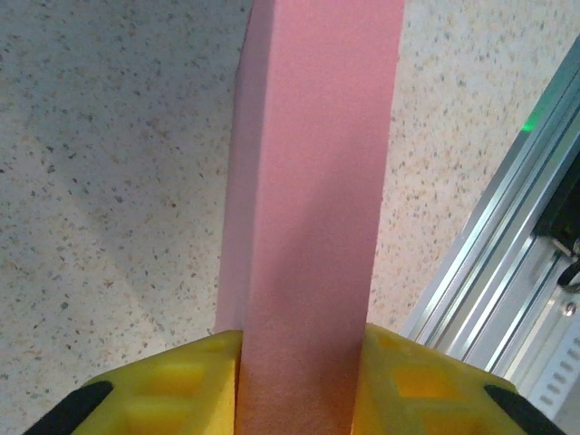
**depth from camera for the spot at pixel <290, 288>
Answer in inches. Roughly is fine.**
Measured from the camera, the spot at pixel <290, 288> is 3 inches away.

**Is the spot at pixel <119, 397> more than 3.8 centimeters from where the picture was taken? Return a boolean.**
true

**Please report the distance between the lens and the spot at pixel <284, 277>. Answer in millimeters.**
Looking through the camera, the spot at pixel <284, 277> is about 74 millimeters away.

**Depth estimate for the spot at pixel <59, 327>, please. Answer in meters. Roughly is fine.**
In this image, the depth of the spot at pixel <59, 327> is roughly 0.18 meters.

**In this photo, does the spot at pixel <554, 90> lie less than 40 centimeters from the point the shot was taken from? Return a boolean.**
true

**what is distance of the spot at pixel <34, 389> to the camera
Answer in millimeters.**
The spot at pixel <34, 389> has a depth from the camera of 185 millimeters.

